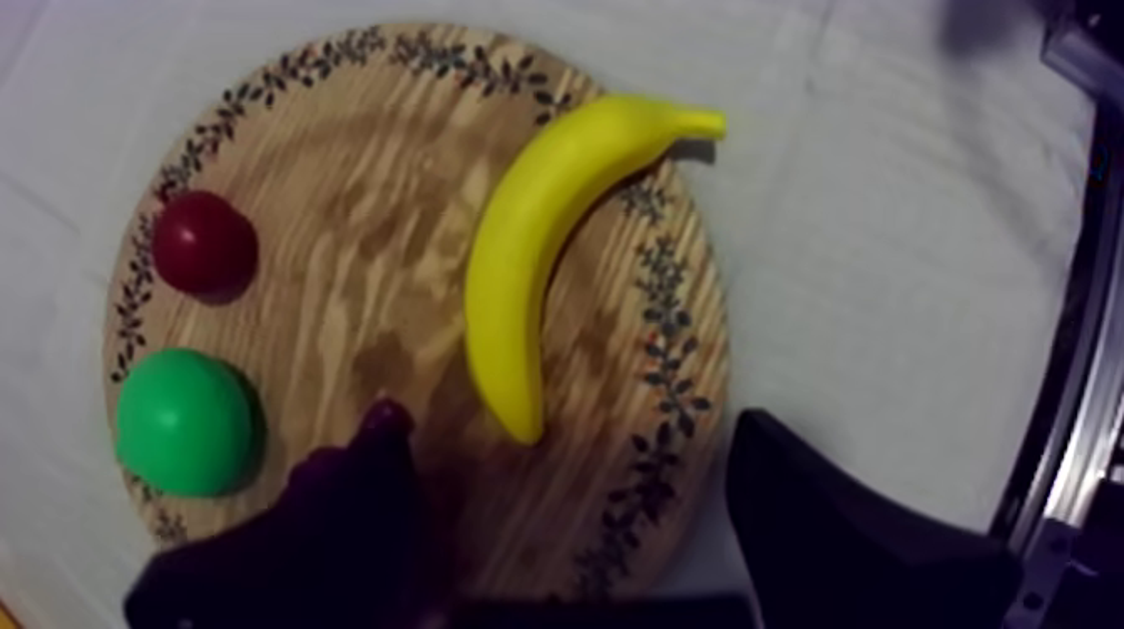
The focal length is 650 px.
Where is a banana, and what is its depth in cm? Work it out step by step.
Pixel: (534, 251)
Edge pixels: (474, 384), (649, 97)
Span in the image = √((649 - 474)² + (384 - 97)²) = 336 px
Physical span ≈ 13.8 cm
Distance from the camera = focal length · physical span / span in the image = 650 · 13.8 / 336 = 26.7 cm
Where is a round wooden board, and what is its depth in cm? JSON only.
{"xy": [360, 191], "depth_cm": 30.9}
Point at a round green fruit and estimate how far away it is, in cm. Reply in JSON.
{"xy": [186, 419], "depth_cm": 24.5}
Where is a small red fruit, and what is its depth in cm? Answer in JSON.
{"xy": [206, 243], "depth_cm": 26.9}
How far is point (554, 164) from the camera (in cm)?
25.4
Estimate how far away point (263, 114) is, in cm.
31.4
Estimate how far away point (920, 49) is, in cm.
27.6
